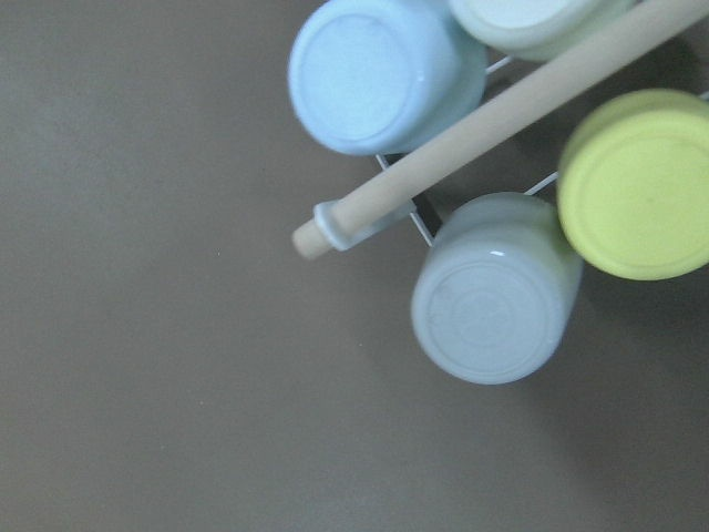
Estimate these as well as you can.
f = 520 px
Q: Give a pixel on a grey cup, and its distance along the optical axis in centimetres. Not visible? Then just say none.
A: (492,294), 20.4cm
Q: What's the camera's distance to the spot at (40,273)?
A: roughly 46.0cm
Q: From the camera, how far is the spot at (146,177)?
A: roughly 41.4cm
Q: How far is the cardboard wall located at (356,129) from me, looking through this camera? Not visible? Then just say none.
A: none
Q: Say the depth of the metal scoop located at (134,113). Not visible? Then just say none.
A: none
